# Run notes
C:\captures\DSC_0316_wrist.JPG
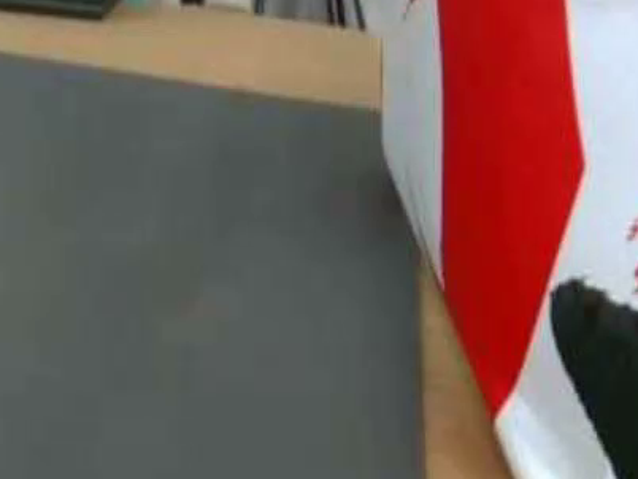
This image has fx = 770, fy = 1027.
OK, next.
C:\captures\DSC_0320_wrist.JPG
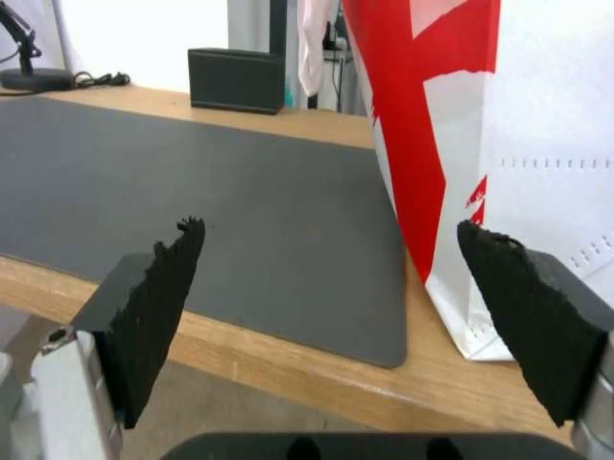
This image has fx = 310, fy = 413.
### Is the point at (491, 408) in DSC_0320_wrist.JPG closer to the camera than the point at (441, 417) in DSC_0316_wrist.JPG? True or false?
True.

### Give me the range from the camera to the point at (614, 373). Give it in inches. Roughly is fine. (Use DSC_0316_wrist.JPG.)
5 in.

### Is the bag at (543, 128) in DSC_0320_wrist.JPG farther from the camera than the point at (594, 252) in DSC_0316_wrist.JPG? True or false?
False.

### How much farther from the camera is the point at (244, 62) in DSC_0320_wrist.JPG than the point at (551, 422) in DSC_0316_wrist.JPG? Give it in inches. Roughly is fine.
18 in.

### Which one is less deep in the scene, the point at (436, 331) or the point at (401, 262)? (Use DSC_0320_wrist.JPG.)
The point at (436, 331).

